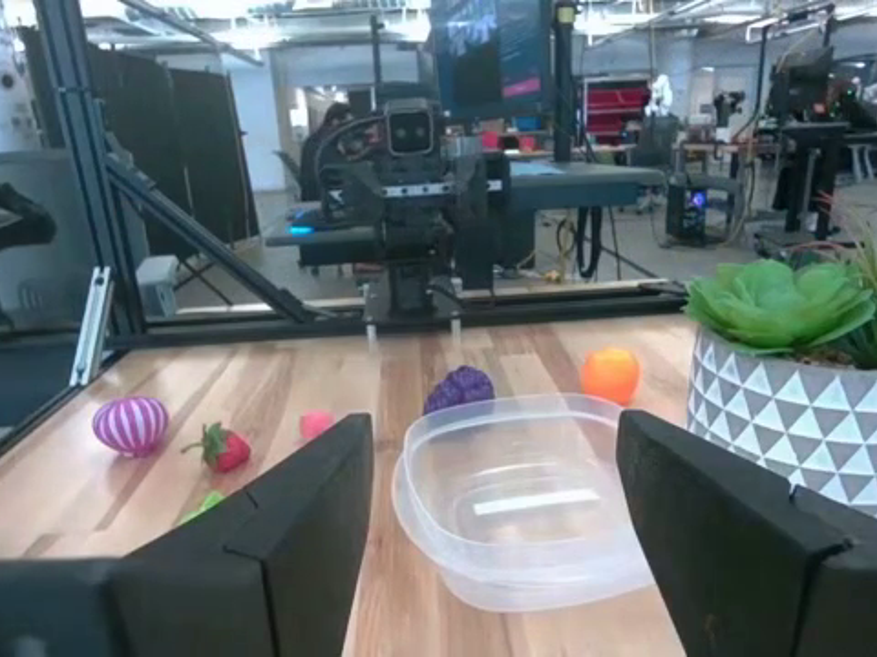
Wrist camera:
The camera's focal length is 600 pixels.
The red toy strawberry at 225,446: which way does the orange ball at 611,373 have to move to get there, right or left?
Left
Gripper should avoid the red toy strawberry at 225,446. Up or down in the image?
Up
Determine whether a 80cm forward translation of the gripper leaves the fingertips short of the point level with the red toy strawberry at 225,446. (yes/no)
No
